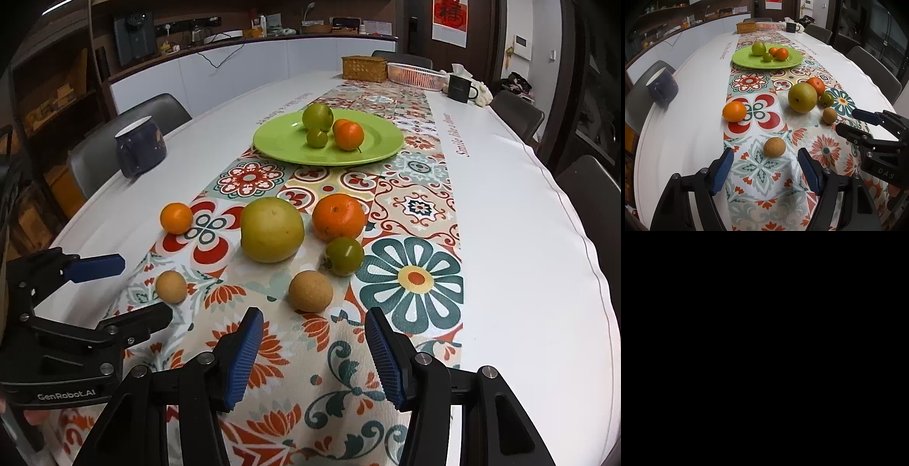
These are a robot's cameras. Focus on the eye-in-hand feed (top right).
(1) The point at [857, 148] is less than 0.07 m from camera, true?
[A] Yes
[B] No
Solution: B
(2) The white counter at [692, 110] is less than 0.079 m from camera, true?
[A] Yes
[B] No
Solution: B
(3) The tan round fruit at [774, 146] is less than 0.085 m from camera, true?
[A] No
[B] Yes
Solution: A
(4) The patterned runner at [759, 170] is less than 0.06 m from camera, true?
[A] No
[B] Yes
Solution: A
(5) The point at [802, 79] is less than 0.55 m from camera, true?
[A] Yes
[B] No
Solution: A
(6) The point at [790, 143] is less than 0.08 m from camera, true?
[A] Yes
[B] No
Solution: B
